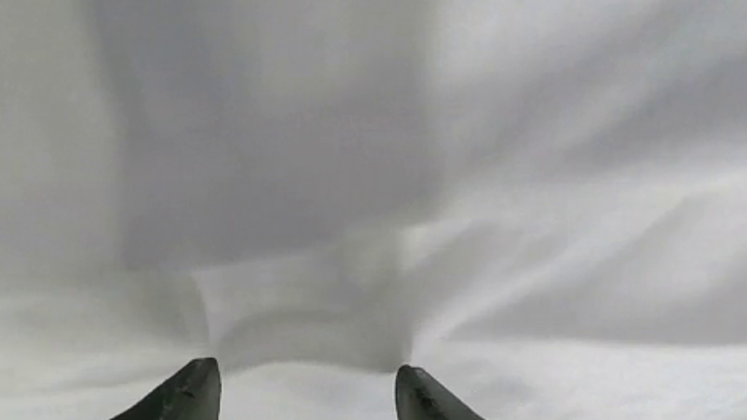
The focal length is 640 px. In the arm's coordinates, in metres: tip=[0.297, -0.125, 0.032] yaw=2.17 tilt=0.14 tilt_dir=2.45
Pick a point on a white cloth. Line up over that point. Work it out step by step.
White cloth: at (504, 140)
Spot straight below the gripper: (300, 322)
Offset right in the picture ≈ 0.041 m
Offset up in the picture ≈ 0.051 m
Picture right, in the arm's axes = (cos(yaw), sin(yaw)) = (cos(2.17), sin(2.17)) = (-0.564, 0.826)
Picture up, in the arm's axes = (-sin(yaw), cos(yaw)) = (-0.826, -0.564)
Move = offset right × picture right + offset up × picture up = 0.041 × (-0.564, 0.826) + 0.051 × (-0.826, -0.564) = (-0.065, 0.005) m
Goal = tip + move = (0.297, -0.125) + (-0.065, 0.005) = (0.232, -0.120) m
Length of the move = √((-0.065)² + 0.005²) = 0.065 m
Lined up before moving (within 0.02 m)? 0.065 ≥ 0.02, so no
